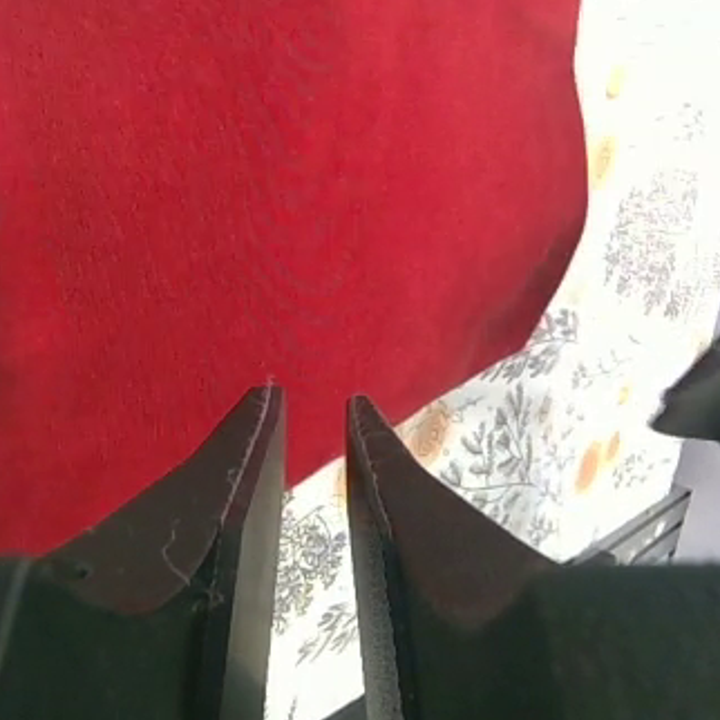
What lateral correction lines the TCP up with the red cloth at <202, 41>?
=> 22 mm left
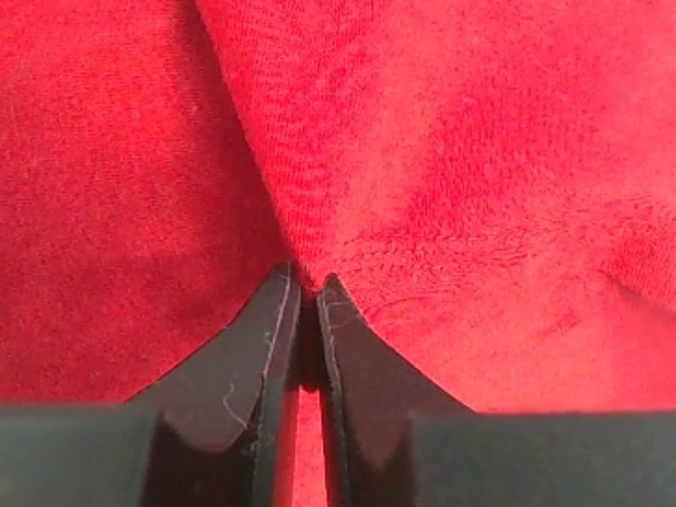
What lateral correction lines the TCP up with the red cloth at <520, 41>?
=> 50 mm right
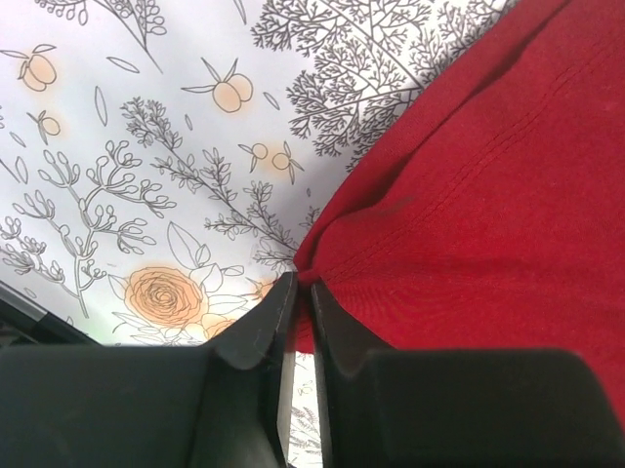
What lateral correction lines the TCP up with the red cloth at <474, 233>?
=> 70 mm right
